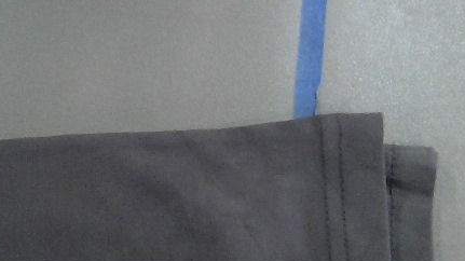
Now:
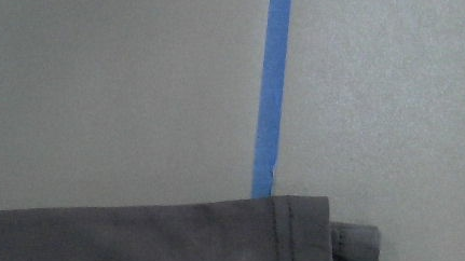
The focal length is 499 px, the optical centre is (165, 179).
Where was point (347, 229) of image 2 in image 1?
[400, 150]
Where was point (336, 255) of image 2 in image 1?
[388, 177]
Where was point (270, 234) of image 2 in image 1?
[315, 158]
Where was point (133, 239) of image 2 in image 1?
[167, 165]
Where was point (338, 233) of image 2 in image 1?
[390, 154]
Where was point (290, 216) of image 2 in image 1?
[340, 135]
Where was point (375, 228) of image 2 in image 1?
[431, 148]
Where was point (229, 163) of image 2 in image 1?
[269, 85]
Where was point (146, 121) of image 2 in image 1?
[179, 42]
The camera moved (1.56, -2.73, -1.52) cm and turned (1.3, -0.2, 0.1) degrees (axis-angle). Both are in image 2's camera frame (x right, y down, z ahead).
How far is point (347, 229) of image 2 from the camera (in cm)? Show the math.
In image 1: (400, 150)
Lens distortion: small
Corrected for the turn = (400, 150) rotated by (-1.3, 0.2, -0.1) degrees = (402, 161)
Disparity in y = 161 − 229 = -68 px
Pixels from centre = 161 − 179 = -18 px
Depth = (focal length × move down − pixels from centre × move ahead) ÷ disparity = (499 × (-2.73) − (-18) × (-1.52)) ÷ (-68) = (-1362.27 − 27.36) ÷ (-68) = -1389.63 ÷ (-68) = 20.4 cm
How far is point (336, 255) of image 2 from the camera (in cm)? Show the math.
In image 1: (388, 177)
Lens distortion: small
Corrected for the turn = (388, 177) rotated by (-1.3, 0.2, -0.1) degrees = (390, 188)
Disparity in y = 188 − 255 = -67 px
Pixels from centre = 188 − 179 = 9 px
Depth = (focal length × move down − pixels from centre × move ahead) ÷ disparity = (499 × (-2.73) − 9 × (-1.52)) ÷ (-67) = (-1362.27 − (-13.68)) ÷ (-67) = -1348.59 ÷ (-67) = 20.1 cm
